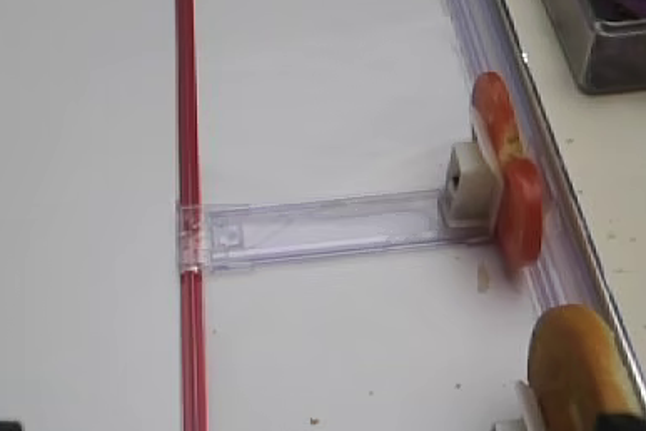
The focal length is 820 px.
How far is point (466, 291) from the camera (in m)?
0.385
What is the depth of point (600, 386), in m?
0.260
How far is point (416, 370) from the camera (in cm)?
36.3
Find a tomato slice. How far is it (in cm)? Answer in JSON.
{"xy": [519, 224], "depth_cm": 35.2}
